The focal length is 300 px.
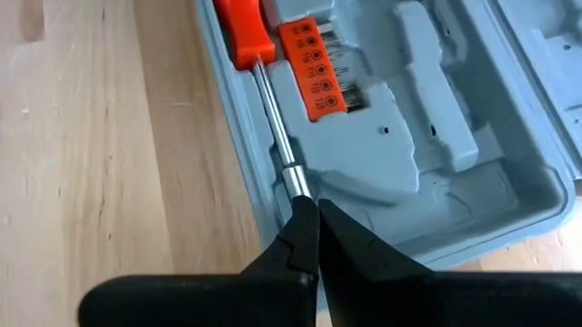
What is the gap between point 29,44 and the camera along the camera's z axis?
0.147m

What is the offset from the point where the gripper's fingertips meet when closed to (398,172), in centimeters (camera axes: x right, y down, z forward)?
(3.3, -1.5, 1.0)

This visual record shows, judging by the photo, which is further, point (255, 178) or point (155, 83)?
point (155, 83)

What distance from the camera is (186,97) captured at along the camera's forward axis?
0.476 feet

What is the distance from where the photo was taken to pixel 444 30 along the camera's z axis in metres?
0.141

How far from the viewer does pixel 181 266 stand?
126 mm

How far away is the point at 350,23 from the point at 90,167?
141 mm

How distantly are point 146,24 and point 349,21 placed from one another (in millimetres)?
105

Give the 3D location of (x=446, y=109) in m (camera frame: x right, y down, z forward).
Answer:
(0.066, -0.024, 0.126)

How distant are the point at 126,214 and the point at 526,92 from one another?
0.181m

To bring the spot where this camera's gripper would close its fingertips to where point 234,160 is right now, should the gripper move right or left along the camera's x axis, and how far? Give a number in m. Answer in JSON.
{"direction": "left", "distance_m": 0.037}

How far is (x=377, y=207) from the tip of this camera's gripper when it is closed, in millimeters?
29

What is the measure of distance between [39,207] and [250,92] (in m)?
0.106

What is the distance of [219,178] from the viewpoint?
0.447 ft

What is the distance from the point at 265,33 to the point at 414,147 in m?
0.081

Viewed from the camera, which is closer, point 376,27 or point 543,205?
point 543,205

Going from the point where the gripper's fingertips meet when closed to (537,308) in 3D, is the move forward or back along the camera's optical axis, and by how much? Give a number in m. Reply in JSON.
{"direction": "back", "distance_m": 0.073}

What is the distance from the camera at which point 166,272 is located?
0.125 metres

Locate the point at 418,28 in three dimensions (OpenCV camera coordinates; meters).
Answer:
(0.059, -0.063, 0.137)

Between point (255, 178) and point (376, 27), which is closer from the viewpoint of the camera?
point (255, 178)

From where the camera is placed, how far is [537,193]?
11.8cm

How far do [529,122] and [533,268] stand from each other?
0.067m

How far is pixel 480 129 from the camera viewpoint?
0.131m

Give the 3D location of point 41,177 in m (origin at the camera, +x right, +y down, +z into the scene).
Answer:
(-0.113, 0.006, 0.132)

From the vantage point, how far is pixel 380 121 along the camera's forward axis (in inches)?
4.91
